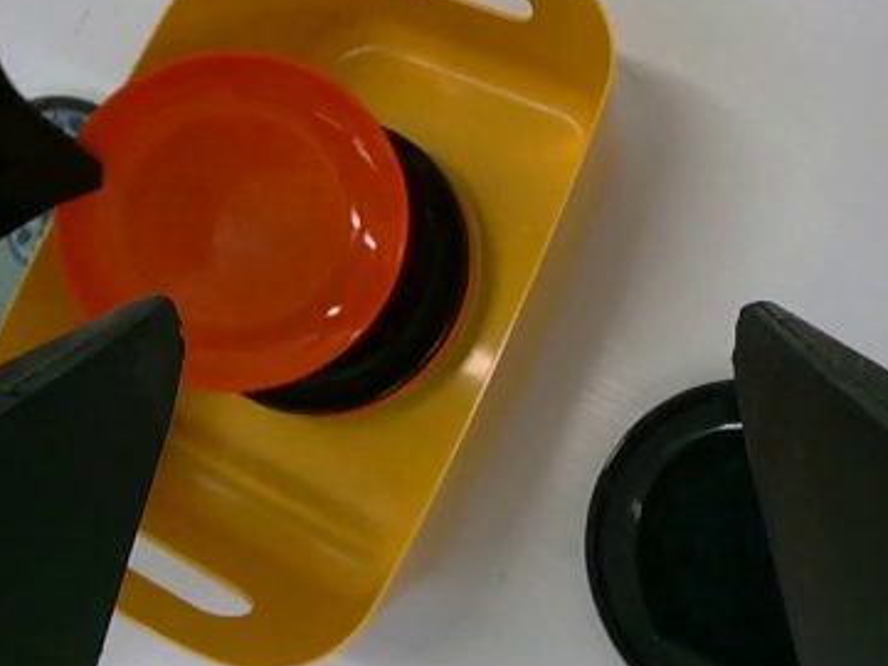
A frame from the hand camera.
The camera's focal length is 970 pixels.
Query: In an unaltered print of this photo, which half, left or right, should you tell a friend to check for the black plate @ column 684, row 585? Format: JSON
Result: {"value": "right"}
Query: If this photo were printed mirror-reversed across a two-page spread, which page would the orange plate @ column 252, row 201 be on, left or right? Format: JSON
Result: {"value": "right"}
